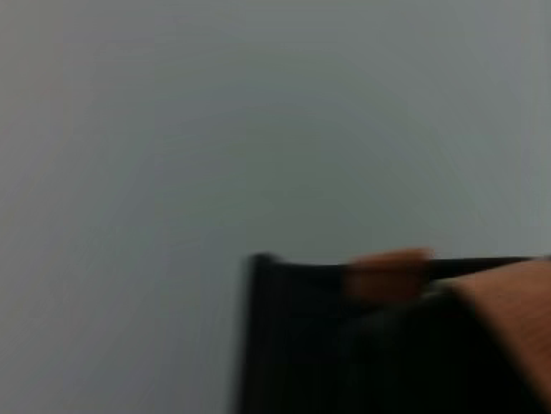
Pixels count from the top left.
> Between point (424, 68) and point (195, 141), which is nearer the lens?
Point (195, 141)
> So which is further, point (176, 368) or point (484, 123)?
Point (484, 123)
> depth from camera for point (175, 277)
Measure in m.
About 0.461 m
